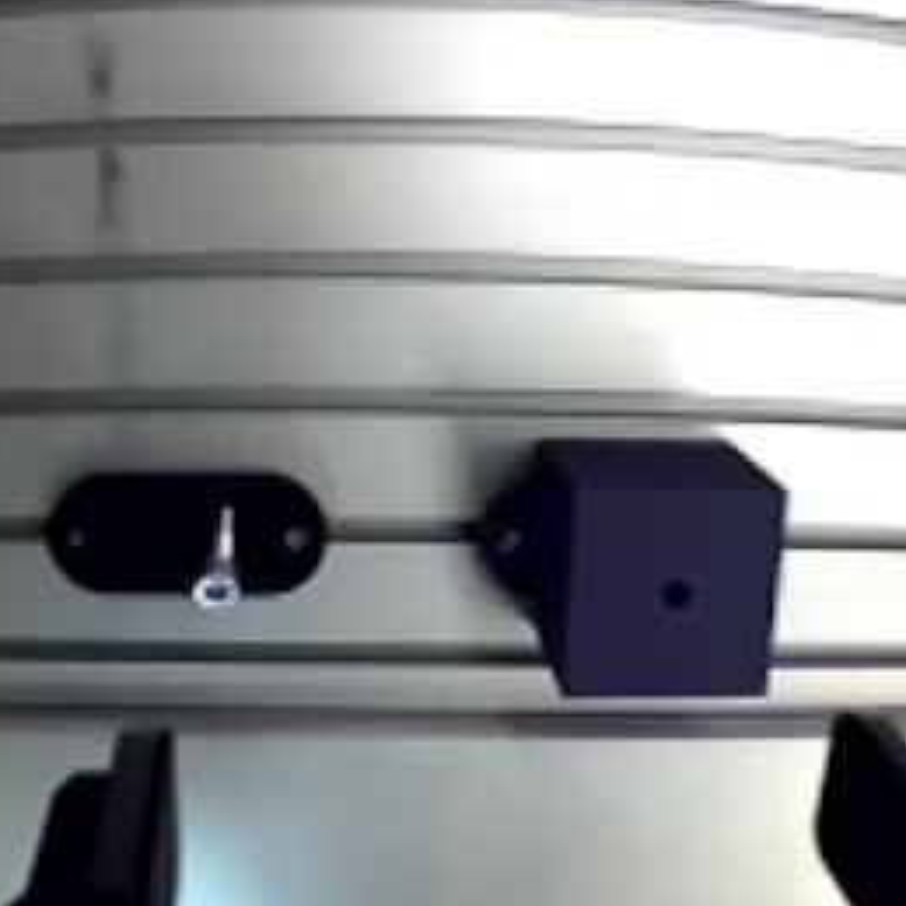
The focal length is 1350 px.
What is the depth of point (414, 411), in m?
0.494
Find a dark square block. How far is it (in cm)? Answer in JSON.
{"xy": [655, 568], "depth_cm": 43.4}
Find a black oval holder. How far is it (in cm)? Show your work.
Pixel: (183, 533)
Opposite edges: (43, 536), (327, 536)
Span in the image = 327 - 43 = 284 px
Actual span ≈ 10.6 cm
Distance from the camera = focal length × actual span / span in the image = 1350 × 10.6 / 284 = 50.4 cm
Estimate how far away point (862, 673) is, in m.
0.514
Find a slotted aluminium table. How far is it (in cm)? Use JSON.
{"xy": [543, 250], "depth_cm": 46.8}
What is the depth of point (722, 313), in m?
0.471
